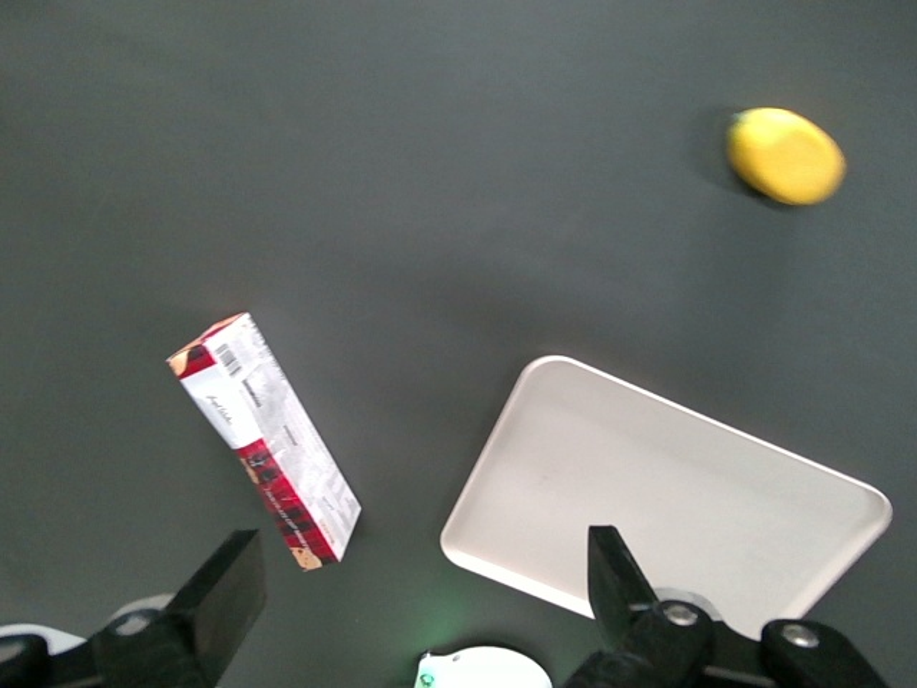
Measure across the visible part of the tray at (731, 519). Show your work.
True size: about 38.0 cm
Edge pixels: (485, 449), (823, 593)
Size in the image = sqrt((823 - 485)^2 + (593 - 449)^2) = 367 px
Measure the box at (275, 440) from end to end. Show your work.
True size: about 23.9 cm
Edge pixels: (205, 332), (345, 547)
Size in the image = sqrt((345 - 205)^2 + (547 - 332)^2) = 257 px
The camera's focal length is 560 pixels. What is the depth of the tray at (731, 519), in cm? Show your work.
Depth = focal length * true size / size in the image = 560 * 38.0 / 367 = 58.0 cm
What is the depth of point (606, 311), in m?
0.487
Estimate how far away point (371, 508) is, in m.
0.591
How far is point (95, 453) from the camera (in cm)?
60.0
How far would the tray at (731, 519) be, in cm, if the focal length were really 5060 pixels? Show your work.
Depth = focal length * true size / size in the image = 5060 * 38.0 / 367 = 523.9 cm
